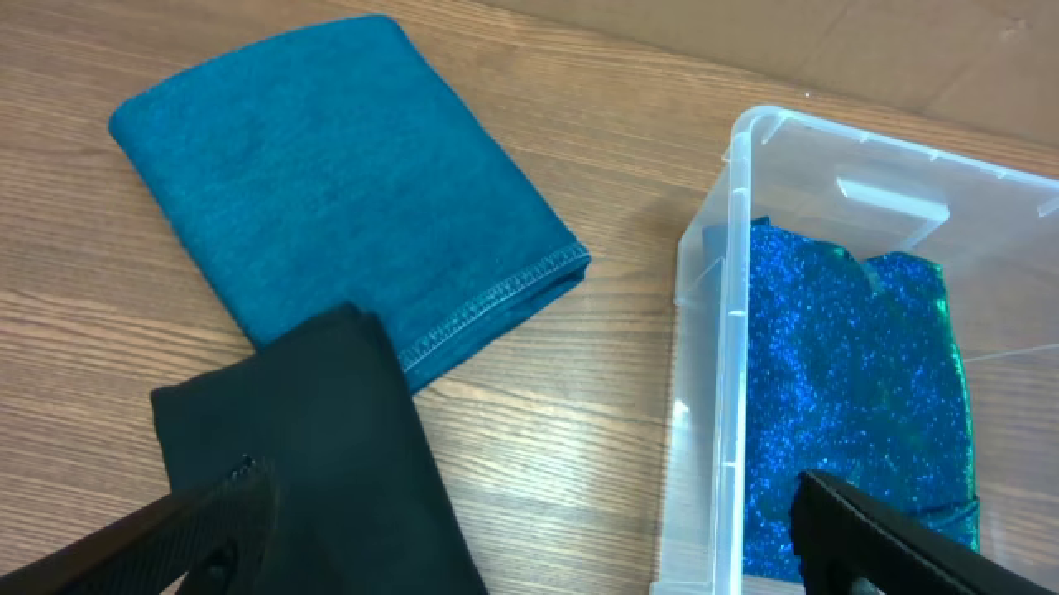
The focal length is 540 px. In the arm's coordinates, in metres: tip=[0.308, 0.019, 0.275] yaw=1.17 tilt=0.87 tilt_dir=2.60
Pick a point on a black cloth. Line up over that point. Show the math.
Black cloth: at (306, 407)
Going straight down, the gripper lands at: (458, 514)
Error right in the image ~ -0.088 m
Error up in the image ~ 0.052 m
Image right, in the arm's axes = (cos(yaw), sin(yaw)) = (cos(1.17), sin(1.17)) = (0.390, 0.921)
Image up, in the arm's axes = (-sin(yaw), cos(yaw)) = (-0.921, 0.390)
Move = error right * image right + error up * image up = -0.088 * (0.390, 0.921) + 0.052 * (-0.921, 0.390) = (-0.082, -0.061) m
Target = tip + move = (0.308, 0.019) + (-0.082, -0.061) = (0.226, -0.042) m
Length of the move = sqrt((-0.082)**2 + (-0.061)**2) = 0.102 m
Lined up already (within 0.02 m)? 0.102 >= 0.02, so no
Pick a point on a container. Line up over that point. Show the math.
Container: at (866, 190)
Going straight down, the gripper lands at: (458, 514)
Error right in the image ~ 0.273 m
Error up in the image ~ 0.217 m
Image right, in the arm's axes = (cos(yaw), sin(yaw)) = (cos(1.17), sin(1.17)) = (0.390, 0.921)
Image up, in the arm's axes = (-sin(yaw), cos(yaw)) = (-0.921, 0.390)
Move = error right * image right + error up * image up = 0.273 * (0.390, 0.921) + 0.217 * (-0.921, 0.390) = (-0.093, 0.336) m
Target = tip + move = (0.308, 0.019) + (-0.093, 0.336) = (0.215, 0.355) m
Length of the move = sqrt((-0.093)**2 + 0.336**2) = 0.349 m
Lined up already (within 0.02 m)? 0.349 >= 0.02, so no
